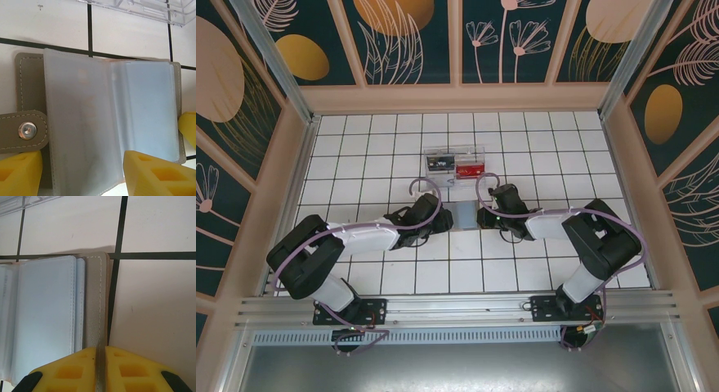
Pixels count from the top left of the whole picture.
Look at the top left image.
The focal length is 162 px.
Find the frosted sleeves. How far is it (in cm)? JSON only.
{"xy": [81, 123], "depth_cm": 11.2}
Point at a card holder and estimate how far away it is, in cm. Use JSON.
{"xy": [30, 86], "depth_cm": 11.1}
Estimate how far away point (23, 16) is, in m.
0.12
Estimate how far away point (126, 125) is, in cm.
13.1
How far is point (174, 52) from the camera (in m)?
0.18
